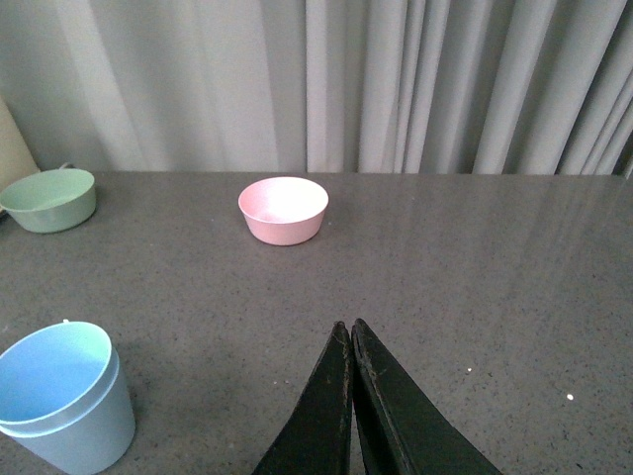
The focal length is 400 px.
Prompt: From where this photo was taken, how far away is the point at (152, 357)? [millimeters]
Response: approx. 377 millimetres

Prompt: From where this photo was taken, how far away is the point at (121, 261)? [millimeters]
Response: approx. 495 millimetres

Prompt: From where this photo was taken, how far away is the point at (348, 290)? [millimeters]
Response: approx. 454 millimetres

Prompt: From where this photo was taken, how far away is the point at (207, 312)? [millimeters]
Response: approx. 426 millimetres

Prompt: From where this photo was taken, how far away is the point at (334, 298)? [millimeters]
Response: approx. 444 millimetres

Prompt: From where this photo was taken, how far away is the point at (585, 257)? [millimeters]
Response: approx. 510 millimetres

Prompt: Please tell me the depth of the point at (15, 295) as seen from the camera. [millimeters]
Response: approx. 444 millimetres

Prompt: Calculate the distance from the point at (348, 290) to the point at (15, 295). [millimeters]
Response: approx. 380 millimetres

